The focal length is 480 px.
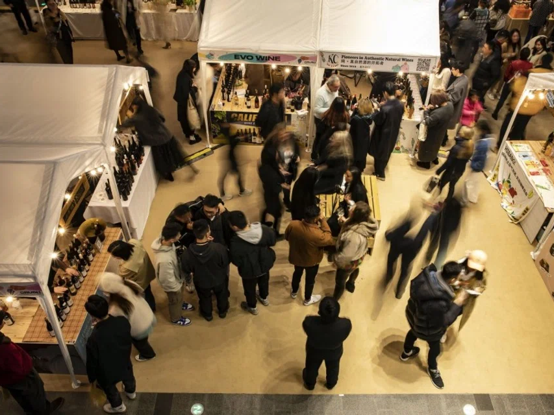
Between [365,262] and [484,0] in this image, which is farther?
[484,0]

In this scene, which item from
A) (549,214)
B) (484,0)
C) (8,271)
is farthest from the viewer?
(484,0)

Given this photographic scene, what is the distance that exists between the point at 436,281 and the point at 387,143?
326 centimetres

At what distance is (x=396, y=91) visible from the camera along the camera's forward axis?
6785 mm

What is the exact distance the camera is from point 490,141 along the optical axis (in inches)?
237

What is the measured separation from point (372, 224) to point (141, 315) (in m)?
2.34

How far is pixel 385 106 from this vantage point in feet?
21.8

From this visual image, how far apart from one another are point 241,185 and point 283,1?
2.91 m

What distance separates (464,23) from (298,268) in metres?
6.26

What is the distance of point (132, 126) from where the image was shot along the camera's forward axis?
6400mm

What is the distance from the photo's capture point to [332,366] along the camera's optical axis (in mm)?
4442

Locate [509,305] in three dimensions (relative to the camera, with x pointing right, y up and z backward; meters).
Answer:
(2.75, -1.16, -5.58)

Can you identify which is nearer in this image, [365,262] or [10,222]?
[10,222]

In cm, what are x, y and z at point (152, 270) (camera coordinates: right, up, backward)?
(-128, -65, -491)

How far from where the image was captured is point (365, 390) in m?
4.78

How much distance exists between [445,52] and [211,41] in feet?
14.7

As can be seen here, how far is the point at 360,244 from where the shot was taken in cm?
472

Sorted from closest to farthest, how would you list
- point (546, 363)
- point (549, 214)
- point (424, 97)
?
point (546, 363) → point (549, 214) → point (424, 97)

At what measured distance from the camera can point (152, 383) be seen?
4.80m

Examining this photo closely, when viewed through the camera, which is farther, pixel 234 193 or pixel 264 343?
pixel 234 193

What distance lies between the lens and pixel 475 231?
6.50 metres

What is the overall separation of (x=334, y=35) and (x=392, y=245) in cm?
350

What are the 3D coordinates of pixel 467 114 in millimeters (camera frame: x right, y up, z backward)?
(2907, 1419, -7186)
